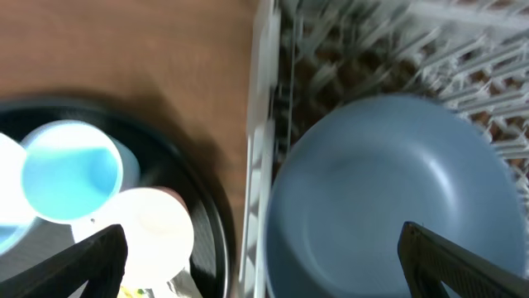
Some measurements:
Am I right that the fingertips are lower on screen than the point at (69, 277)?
no
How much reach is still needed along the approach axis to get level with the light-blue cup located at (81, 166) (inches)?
6.4 inches
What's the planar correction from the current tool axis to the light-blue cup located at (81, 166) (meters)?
left by 0.183 meters, down by 0.058 meters
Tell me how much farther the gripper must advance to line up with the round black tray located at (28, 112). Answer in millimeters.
189 millimeters
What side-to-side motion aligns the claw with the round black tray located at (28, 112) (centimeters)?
left by 24.1 centimeters
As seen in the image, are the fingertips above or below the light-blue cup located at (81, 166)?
below
